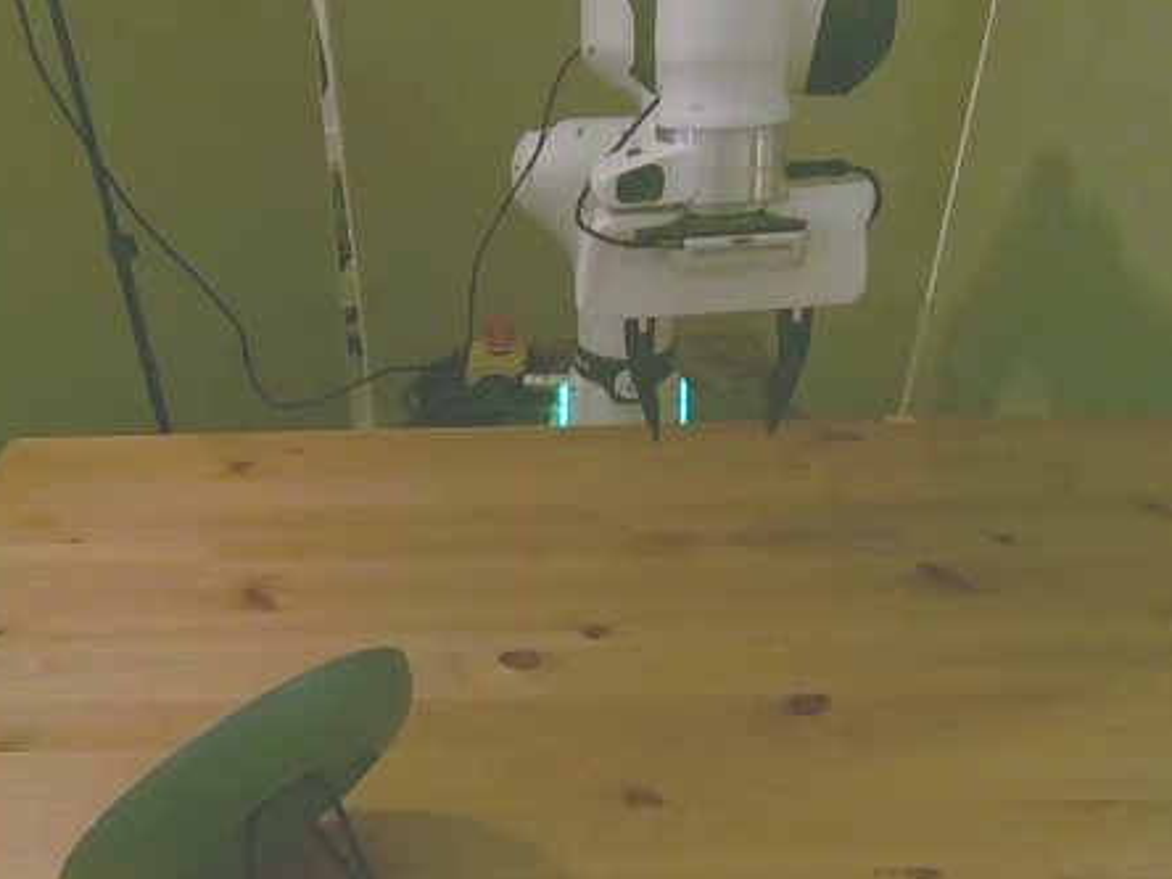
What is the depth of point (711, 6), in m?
0.60
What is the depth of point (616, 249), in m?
0.69
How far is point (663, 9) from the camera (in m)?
0.63
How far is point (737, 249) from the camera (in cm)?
69.2
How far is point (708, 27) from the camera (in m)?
0.61
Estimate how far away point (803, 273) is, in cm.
69.6
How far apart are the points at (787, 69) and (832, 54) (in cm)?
8.1
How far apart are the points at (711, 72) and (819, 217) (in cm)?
12.6
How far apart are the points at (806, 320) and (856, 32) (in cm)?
18.8
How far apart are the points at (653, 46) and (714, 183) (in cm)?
10.6
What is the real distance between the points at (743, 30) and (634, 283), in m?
0.17
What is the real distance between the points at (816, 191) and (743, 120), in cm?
9.0
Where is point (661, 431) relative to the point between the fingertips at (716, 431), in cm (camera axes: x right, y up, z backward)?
-4.4, -0.1, 1.2
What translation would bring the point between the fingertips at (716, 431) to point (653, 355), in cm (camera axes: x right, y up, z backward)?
-5.5, 5.2, 3.9
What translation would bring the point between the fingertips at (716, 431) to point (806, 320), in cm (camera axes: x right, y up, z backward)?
5.0, 7.4, 5.2
